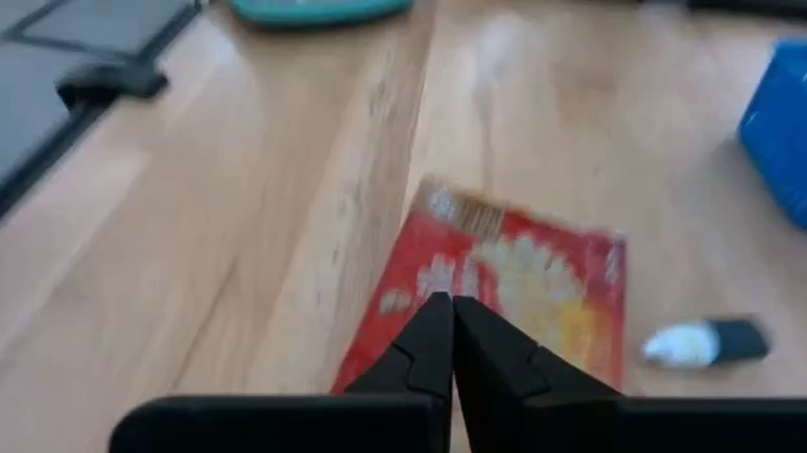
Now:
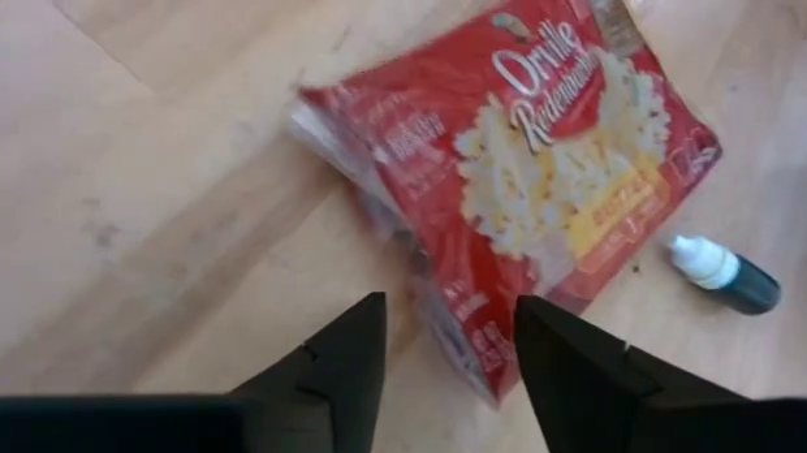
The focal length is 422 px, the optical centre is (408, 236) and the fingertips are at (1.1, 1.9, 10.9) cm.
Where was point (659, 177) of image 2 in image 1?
[589, 313]
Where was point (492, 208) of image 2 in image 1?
out of view
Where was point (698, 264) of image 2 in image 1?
[679, 356]
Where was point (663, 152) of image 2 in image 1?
[577, 289]
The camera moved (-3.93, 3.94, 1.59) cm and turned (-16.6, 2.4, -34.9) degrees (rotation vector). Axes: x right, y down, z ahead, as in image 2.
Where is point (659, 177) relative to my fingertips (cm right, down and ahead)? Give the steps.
Match in image 1: (589, 313)
Lens distortion: small
Without the rotation = (589, 313) rotated by (16.6, -2.4, 34.9) degrees = (525, 276)
Shift in x = 525 − 659 = -134 px
Pixels from centre = 525 − 408 = 117 px
Depth = (focal length × move right − pixels from centre × move ahead) ÷ shift = (422 × (-3.93) − 117 × 1.59) ÷ (-134) = (-1658.46 − 186.03) ÷ (-134) = -1844.49 ÷ (-134) = 13.8 cm
Right of the camera = (x − centre x) × depth ÷ focal length = (659 − 408) × 13.8 ÷ 422 = 8.2 cm
Down from the camera = (y − centre y) × depth ÷ focal length = (177 − 236) × 13.8 ÷ 422 = -1.9 cm
Offset = (right, down, depth) − fingertips = (8.2, -1.9, 13.8) − (1.1, 1.9, 10.9) = (7.1, -3.8, 2.9) cm
If I closed now, would that point be between the fingertips? no
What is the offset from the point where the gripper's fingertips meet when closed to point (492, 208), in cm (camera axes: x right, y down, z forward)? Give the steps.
Match in image 1: out of view, so can't triangulate
Estimated depth ≈ 11.5 cm
Right of the camera = (x − centre x) × depth ÷ focal length = (492 − 408) × 11.5 ÷ 422 = 2.3 cm
Down from the camera = (y − centre y) × depth ÷ focal length = (208 − 236) × 11.5 ÷ 422 = -0.8 cm
Offset = (right, down, depth) − fingertips = (2.3, -0.8, 11.5) − (1.1, 1.9, 10.9) = (1.2, -2.7, 0.6) cm
If I closed now, would that point be between the fingertips? no
